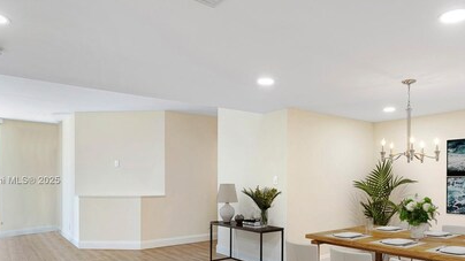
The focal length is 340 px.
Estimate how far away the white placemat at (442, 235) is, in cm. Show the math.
Endpoints: (425, 235), (459, 235)
Physical size ≈ 36.7 cm
Apparent size = 459 − 425 = 34 px
Depth = focal length × physical size / apparent size = 340 × 36.7 / 34 = 367.0 cm
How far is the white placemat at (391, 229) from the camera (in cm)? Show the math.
Endpoints: (374, 229), (403, 229)
Physical size ≈ 35.3 cm
Apparent size = 403 − 374 = 29 px
Depth = focal length × physical size / apparent size = 340 × 35.3 / 29 = 413.9 cm
